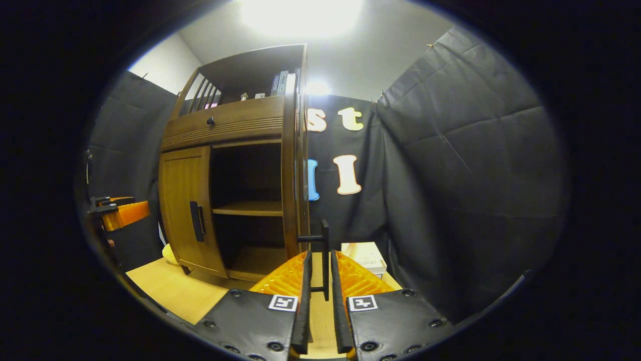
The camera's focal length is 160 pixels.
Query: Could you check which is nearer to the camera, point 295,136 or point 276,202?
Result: point 295,136
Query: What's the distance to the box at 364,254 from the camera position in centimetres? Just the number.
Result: 64.5
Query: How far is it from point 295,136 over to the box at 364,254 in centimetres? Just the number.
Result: 68.1
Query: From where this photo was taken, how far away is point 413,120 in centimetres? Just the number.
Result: 77.9
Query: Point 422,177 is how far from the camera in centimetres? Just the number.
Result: 75.8
